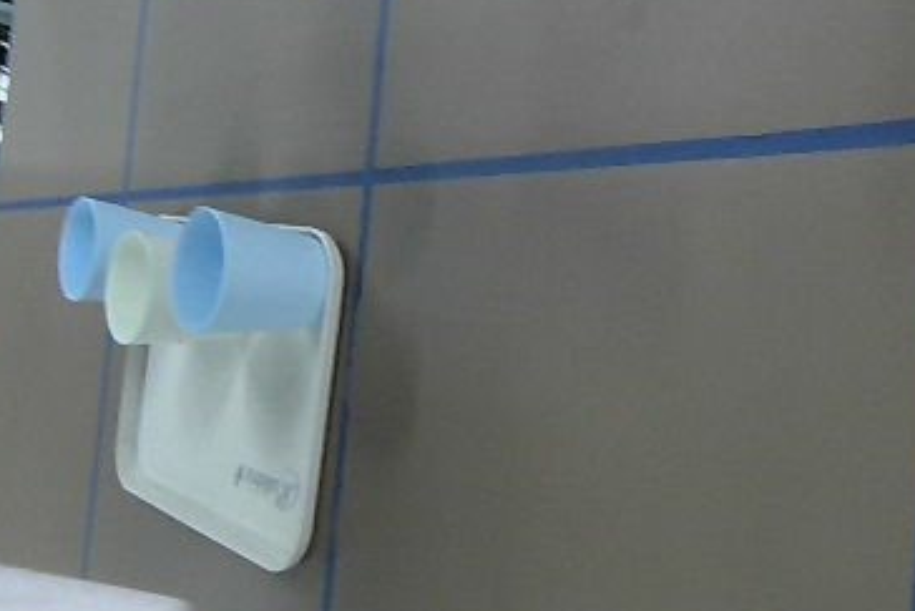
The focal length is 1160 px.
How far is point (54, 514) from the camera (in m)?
1.083
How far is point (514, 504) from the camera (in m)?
0.591
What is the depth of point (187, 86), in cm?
95.3
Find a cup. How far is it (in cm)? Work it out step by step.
Position in the image: (247, 275)
Edge pixels: (174, 266), (328, 288)
Size in the image = √((328 − 174)² + (288 − 266)²) = 156 px
Physical size ≈ 9.6 cm
Distance = focal length × physical size / size in the image = 1160 × 9.6 / 156 = 71.4 cm
